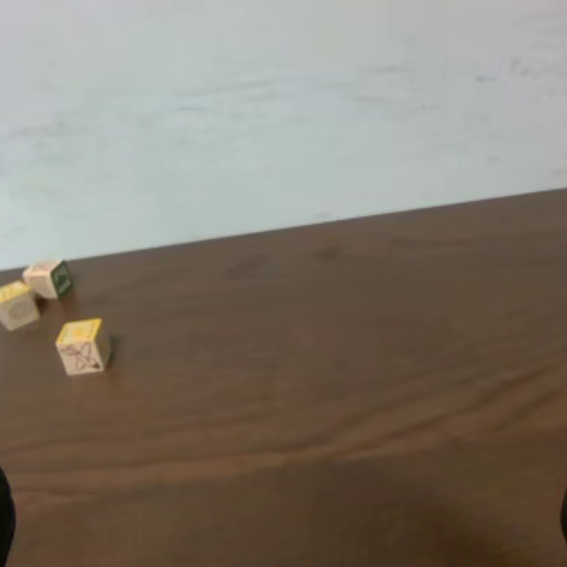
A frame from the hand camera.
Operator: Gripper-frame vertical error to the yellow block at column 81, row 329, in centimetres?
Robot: down by 12.0 centimetres
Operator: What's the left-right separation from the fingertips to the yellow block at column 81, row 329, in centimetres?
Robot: left by 15.0 centimetres
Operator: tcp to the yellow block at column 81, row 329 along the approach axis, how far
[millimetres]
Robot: 306 millimetres
